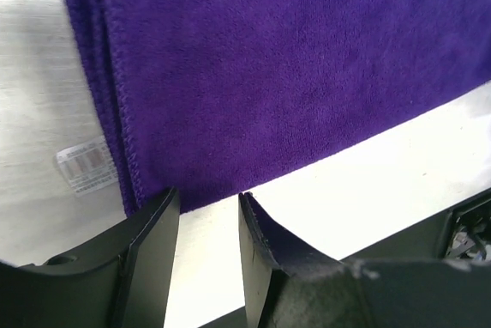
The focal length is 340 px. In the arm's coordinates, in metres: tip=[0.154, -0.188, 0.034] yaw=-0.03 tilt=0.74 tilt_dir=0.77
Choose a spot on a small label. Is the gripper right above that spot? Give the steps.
Small label: at (86, 164)
Spot straight below the gripper: (193, 187)
Offset right in the picture ≈ -0.045 m
Offset up in the picture ≈ 0.018 m
Picture right, in the arm's axes = (cos(yaw), sin(yaw)) = (cos(-0.03), sin(-0.03)) = (1.000, -0.030)
Picture up, in the arm's axes = (-sin(yaw), cos(yaw)) = (0.030, 1.000)
Move = offset right × picture right + offset up × picture up = -0.045 × (1.000, -0.030) + 0.018 × (0.030, 1.000) = (-0.044, 0.019) m
Goal = tip + move = (0.154, -0.188) + (-0.044, 0.019) = (0.110, -0.169) m
Distance to move = √((-0.044)² + 0.019²) = 0.048 m
Lined up (within 0.02 m)? 0.048 ≥ 0.02, so no
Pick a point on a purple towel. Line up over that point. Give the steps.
Purple towel: at (238, 65)
Spot straight below the gripper: (193, 187)
Offset right in the picture ≈ 0.021 m
Offset up in the picture ≈ 0.055 m
Picture right, in the arm's axes = (cos(yaw), sin(yaw)) = (cos(-0.03), sin(-0.03)) = (1.000, -0.030)
Picture up, in the arm's axes = (-sin(yaw), cos(yaw)) = (0.030, 1.000)
Move = offset right × picture right + offset up × picture up = 0.021 × (1.000, -0.030) + 0.055 × (0.030, 1.000) = (0.023, 0.054) m
Goal = tip + move = (0.154, -0.188) + (0.023, 0.054) = (0.177, -0.134) m
Distance to move = √(0.023² + 0.054²) = 0.059 m
Lined up before moving (within 0.02 m)? 0.059 ≥ 0.02, so no
